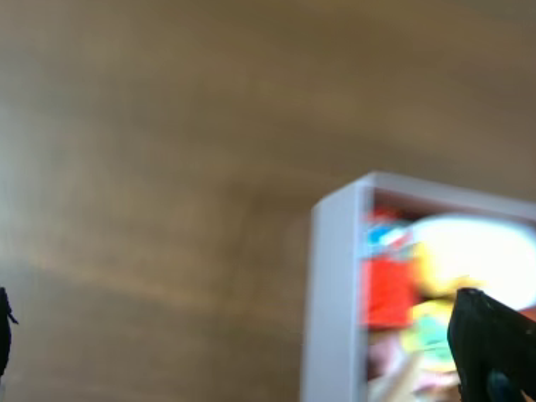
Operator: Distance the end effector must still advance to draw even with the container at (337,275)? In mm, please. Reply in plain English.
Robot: Along the tool axis, the container at (337,275) sits beyond the tool tip by 201 millimeters.
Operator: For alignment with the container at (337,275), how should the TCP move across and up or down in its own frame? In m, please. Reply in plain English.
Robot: Aligning the claw with the container at (337,275) in the gripper frame takes 0.08 meters right and 0.17 meters down.
